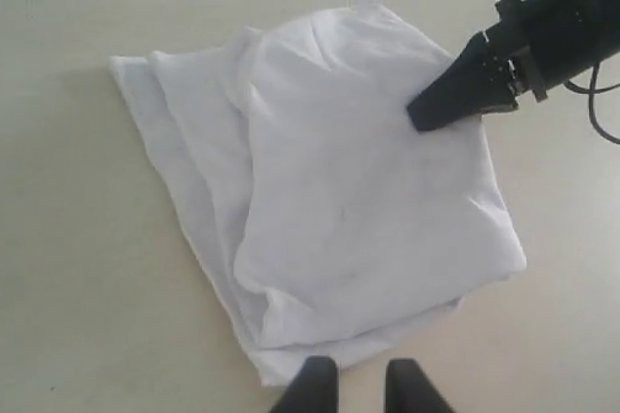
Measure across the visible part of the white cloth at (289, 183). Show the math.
Physical span ≈ 18.9 cm
Edges: (184, 233), (412, 127)
Apparent span = √((412 - 184)² + (233 - 127)²) = 251 px
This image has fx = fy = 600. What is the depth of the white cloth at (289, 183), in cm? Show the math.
Distance from the camera = focal length × physical span / apparent span = 600 × 18.9 / 251 = 45.2 cm
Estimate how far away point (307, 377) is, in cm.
10.7
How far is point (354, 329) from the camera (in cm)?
41.4
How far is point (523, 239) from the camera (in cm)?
57.3
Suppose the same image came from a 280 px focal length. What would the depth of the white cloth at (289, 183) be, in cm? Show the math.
Distance from the camera = focal length × physical span / apparent span = 280 × 18.9 / 251 = 21.1 cm
